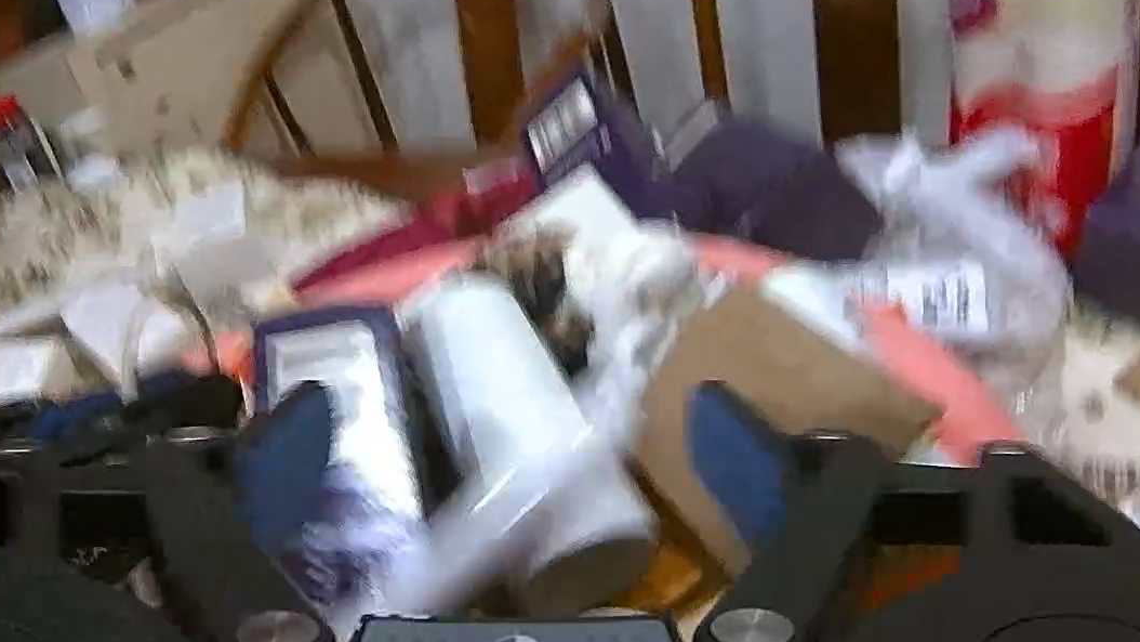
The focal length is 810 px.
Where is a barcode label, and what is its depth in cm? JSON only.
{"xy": [555, 132], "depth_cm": 44.6}
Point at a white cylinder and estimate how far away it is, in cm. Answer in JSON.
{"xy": [506, 410], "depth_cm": 20.7}
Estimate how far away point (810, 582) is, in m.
0.062
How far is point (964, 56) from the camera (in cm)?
43.3
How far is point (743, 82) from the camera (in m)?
1.378
